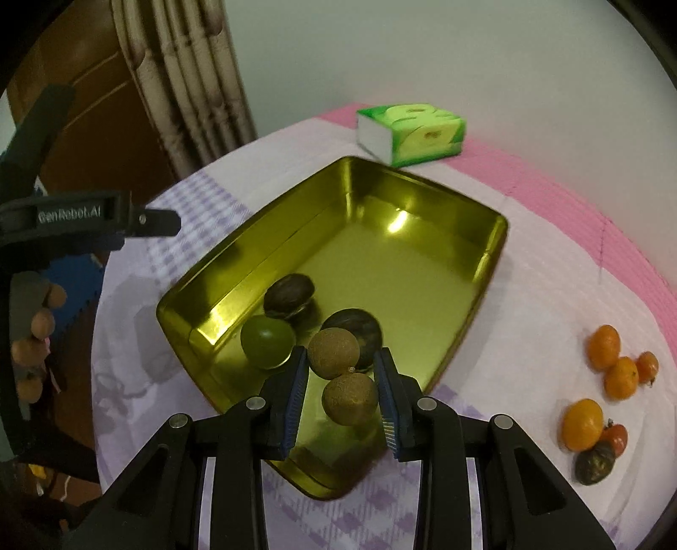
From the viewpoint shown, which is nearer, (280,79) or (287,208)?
(287,208)

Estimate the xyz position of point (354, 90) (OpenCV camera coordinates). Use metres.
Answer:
(0.034, -0.465, 0.490)

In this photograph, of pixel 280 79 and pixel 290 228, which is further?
pixel 280 79

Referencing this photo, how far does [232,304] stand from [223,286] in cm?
1.8

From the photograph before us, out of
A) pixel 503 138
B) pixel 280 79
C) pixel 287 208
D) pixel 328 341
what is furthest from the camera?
pixel 280 79

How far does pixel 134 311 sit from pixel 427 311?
0.287 m

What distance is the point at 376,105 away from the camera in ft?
1.583

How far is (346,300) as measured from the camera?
0.659ft

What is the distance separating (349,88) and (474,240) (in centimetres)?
52.8

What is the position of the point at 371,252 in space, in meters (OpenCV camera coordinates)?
(0.028, -0.030, 0.226)

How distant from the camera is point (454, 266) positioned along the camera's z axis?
210mm

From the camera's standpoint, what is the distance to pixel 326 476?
0.129 metres

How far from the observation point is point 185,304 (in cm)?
17.9

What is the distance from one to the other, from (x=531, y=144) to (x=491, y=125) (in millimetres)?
78

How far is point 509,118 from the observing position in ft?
0.953

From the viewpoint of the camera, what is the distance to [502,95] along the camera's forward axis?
0.884ft

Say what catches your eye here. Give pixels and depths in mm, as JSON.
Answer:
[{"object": "gold tin", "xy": [423, 191], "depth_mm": 219}, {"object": "green fruit", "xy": [268, 342], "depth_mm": 155}]

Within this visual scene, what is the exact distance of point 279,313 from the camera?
17.3 cm
